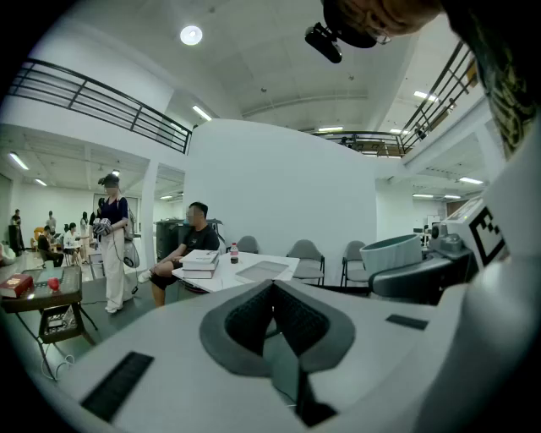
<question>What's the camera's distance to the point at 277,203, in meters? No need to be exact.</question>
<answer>2.03 m</answer>
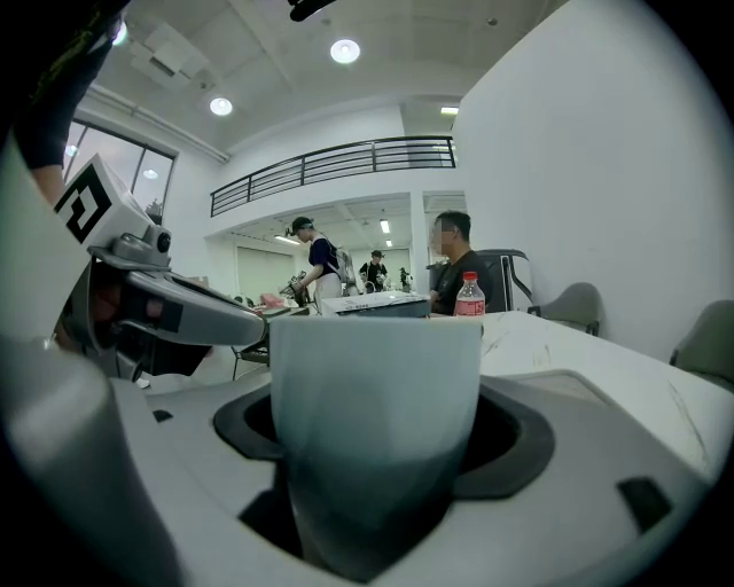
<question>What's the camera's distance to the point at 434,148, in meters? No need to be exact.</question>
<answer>2.81 m</answer>
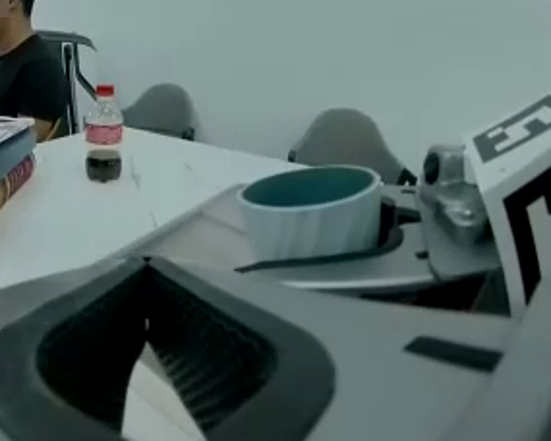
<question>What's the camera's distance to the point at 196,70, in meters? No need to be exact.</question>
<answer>1.37 m</answer>
